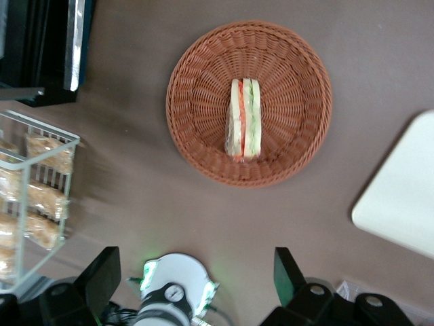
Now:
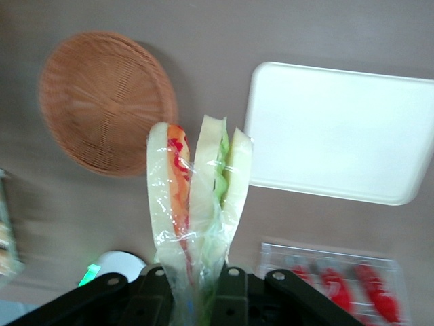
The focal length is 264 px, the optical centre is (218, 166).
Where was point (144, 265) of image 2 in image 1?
[205, 275]
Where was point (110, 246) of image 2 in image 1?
[175, 247]
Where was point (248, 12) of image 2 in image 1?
out of view
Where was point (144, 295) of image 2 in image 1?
on the gripper
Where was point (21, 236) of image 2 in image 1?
[74, 211]
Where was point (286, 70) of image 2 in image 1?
out of view
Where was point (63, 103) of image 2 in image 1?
[188, 87]
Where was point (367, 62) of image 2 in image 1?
out of view
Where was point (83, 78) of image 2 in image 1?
[222, 66]
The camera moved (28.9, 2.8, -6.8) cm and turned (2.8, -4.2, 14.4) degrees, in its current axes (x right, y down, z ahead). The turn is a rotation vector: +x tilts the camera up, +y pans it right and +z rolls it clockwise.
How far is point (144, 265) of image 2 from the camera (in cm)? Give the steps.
In image 1: (205, 275)
Lens distortion: small
With the camera's turn undone = (205, 275) rotated by (-2.8, 4.2, -14.4) degrees = (254, 288)
Parallax in x = 254 - 144 = 110 px
Pixels from centre = 254 - 218 = 36 px
Depth = (focal length * move right - pixels from centre * move ahead) / parallax = (264 * 28.9 - 36 * (-6.8)) / 110 = (7629.6 - (-244.8)) / 110 = 7874.4 / 110 = 71.6 cm
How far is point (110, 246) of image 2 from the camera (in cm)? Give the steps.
In image 1: (175, 247)
Lens distortion: small
With the camera's turn undone = (175, 247) rotated by (-2.8, 4.2, -14.4) degrees = (217, 267)
Parallax in x = 217 - 110 = 107 px
Pixels from centre = 217 - 218 = -1 px
Depth = (focal length * move right - pixels from centre * move ahead) / parallax = (264 * 28.9 - (-1) * (-6.8)) / 107 = (7629.6 - 6.8) / 107 = 7622.8 / 107 = 71.2 cm
